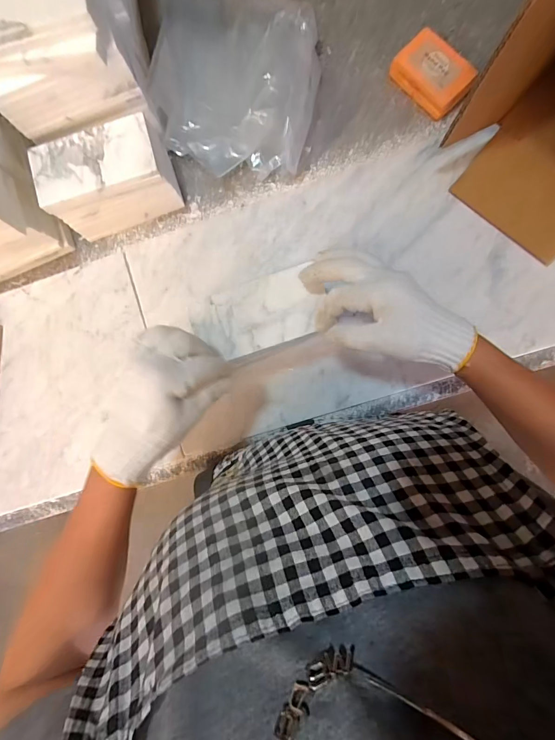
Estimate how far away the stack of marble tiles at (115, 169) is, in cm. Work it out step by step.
Endpoints: (38, 203), (169, 157)
Physical span ~ 18.1 cm
Span in pixels = sqrt((169 - 38)**2 + (203 - 157)**2) = 139 px
Focal length ~ 370 px
Depth = focal length * physical span / span in pixels = 370 * 18.1 / 139 = 48.2 cm
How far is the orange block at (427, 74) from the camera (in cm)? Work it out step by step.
Endpoints: (403, 47), (460, 100)
Physical span ~ 10.3 cm
Span in pixels = sqrt((460 - 403)**2 + (100 - 47)**2) = 78 px
Depth = focal length * physical span / span in pixels = 370 * 10.3 / 78 = 48.9 cm
